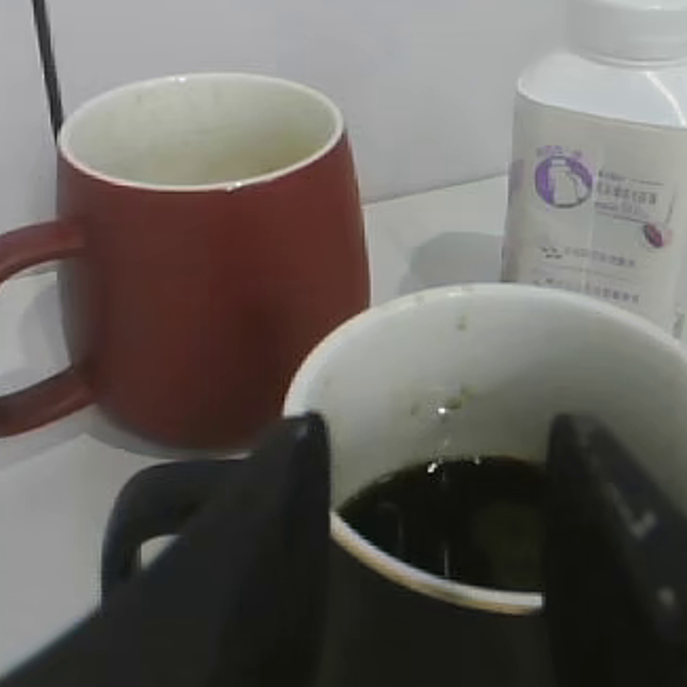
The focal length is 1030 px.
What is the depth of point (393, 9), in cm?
39.6
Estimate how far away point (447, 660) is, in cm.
14.8
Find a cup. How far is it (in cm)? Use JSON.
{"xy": [207, 234], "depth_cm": 25.8}
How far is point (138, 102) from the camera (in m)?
0.311
